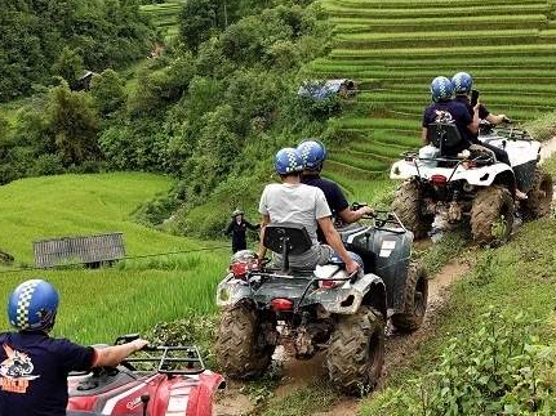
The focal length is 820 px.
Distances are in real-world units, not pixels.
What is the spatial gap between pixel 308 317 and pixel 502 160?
4242 mm

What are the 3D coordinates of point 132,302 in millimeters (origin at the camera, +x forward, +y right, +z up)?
(10367, -1852, -1192)

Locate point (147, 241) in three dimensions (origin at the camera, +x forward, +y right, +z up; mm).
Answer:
(23740, -3800, -972)

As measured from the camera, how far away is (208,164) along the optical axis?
113ft

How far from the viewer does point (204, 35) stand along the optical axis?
1947 inches

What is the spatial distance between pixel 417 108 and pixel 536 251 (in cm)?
2026

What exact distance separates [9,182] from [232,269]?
40266 millimetres

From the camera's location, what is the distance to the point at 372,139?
27.9 m

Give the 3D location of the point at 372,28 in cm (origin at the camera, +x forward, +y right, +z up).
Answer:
(3435, 397, 757)

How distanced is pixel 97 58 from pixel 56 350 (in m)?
65.4

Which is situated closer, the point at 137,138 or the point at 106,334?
the point at 106,334

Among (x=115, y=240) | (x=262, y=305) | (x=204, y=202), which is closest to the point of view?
(x=262, y=305)

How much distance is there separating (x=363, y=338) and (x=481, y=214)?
376cm

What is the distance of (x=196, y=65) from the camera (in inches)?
1657

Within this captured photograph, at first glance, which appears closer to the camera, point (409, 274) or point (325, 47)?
point (409, 274)

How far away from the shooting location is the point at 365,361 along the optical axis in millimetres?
6203

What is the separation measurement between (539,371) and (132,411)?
2114mm

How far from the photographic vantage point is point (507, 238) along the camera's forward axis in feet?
32.4

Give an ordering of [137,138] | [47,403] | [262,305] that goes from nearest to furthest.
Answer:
1. [47,403]
2. [262,305]
3. [137,138]

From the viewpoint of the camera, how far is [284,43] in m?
34.7

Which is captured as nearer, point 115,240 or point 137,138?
point 115,240

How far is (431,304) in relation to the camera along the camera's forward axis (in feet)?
27.7

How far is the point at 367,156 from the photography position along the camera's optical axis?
27210 mm
